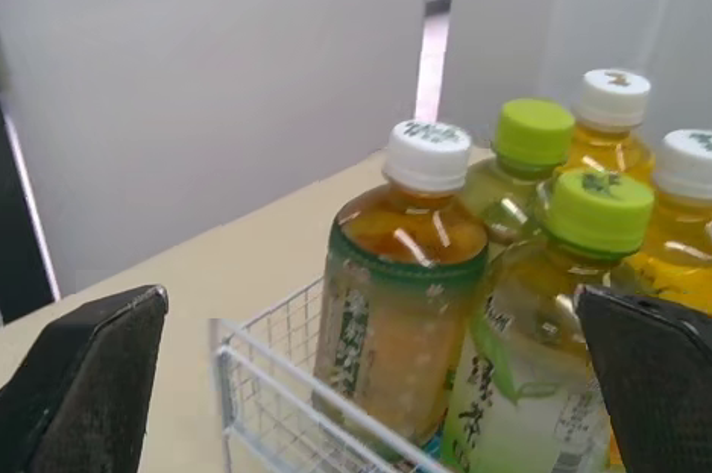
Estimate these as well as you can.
[request] If a divider were set up midway between the green cap at (536, 128) and the white cap at (428, 153), which compartment would the white cap at (428, 153) end up in, from the camera's view: right or left?
[1] left
[2] right
[reply] [1]
[request] If the picture were flipped upside down, would the green-capped bottle at (526, 428) be above the white cap at (428, 153)?
[1] no
[2] yes
[reply] [2]
[request] Should the camera swing right or left to carry the green cap at (536, 128) away from the centre of the view?
[1] left
[2] right
[reply] [1]
[request] With a gradient filter shading the lower part of the frame, which of the green-capped bottle at (526, 428) or the white cap at (428, 153) receives heavier shading?
[1] the green-capped bottle
[2] the white cap
[reply] [1]
